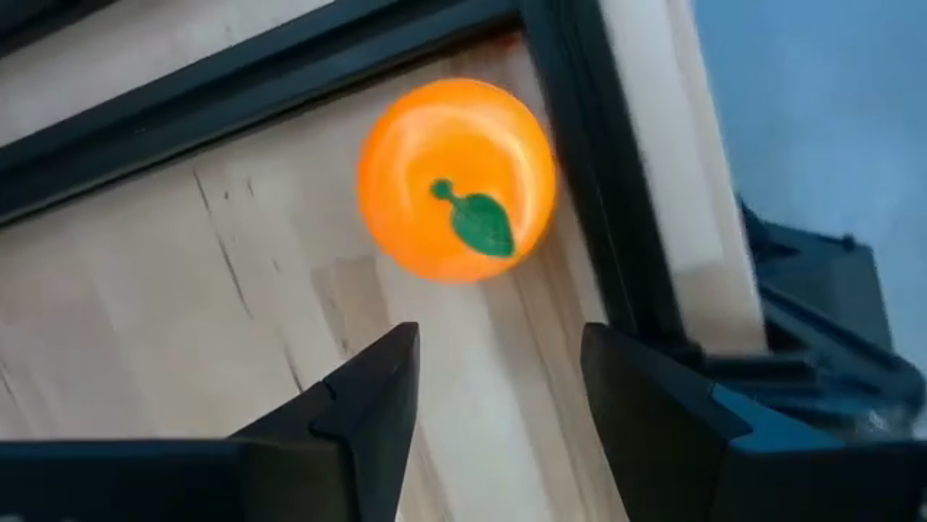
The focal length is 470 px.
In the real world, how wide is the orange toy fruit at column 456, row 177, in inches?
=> approximately 1.9 inches
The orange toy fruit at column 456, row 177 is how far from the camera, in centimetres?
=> approximately 10.6 centimetres
